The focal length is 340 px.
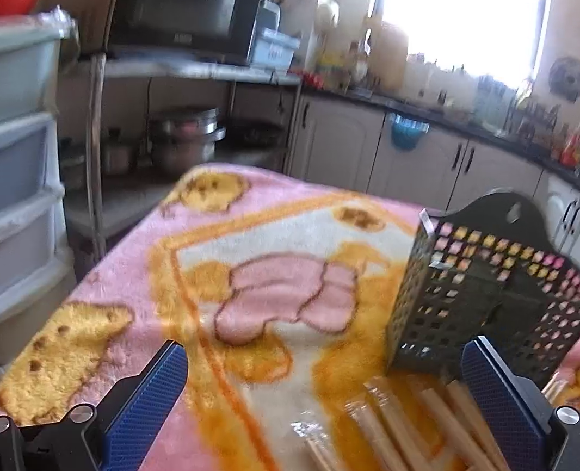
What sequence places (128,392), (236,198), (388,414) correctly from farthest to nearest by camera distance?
(236,198) → (388,414) → (128,392)

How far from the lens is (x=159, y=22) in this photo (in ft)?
1.932

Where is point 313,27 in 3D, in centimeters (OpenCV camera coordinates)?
(10.6, -118.7, 164.6)

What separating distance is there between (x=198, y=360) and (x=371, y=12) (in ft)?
7.398

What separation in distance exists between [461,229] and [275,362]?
199 mm

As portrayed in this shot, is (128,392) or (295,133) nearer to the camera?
(128,392)

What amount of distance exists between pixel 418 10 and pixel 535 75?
86.3 centimetres

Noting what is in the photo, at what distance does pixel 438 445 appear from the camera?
19.4cm

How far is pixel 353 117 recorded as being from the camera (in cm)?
151.8

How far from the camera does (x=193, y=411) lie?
20.3 centimetres

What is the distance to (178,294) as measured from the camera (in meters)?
0.314

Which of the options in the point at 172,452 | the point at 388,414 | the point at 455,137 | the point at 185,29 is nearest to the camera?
the point at 172,452

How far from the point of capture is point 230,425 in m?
0.199

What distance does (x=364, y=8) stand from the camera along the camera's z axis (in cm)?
174.2

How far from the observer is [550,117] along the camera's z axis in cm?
149.1

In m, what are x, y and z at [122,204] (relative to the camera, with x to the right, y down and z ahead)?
(-0.429, -0.084, 0.782)

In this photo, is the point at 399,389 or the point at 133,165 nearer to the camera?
the point at 399,389

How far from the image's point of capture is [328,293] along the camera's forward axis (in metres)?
0.351

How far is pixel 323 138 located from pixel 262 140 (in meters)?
0.342

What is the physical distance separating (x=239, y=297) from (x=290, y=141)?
1.419 m

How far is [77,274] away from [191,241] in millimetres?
534

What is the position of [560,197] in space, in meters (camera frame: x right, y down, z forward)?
(1.116, -0.181, 1.061)

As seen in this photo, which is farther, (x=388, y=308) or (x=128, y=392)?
(x=388, y=308)
